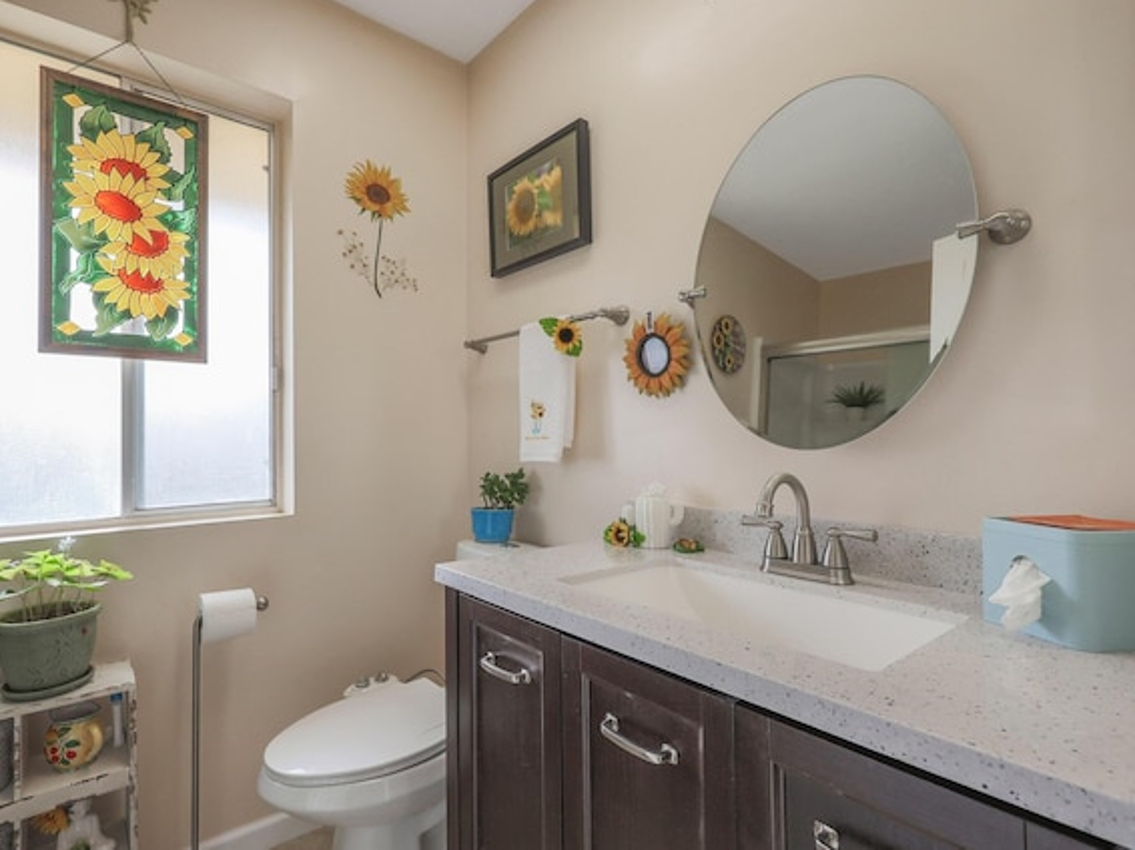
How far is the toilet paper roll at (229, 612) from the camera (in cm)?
143.0
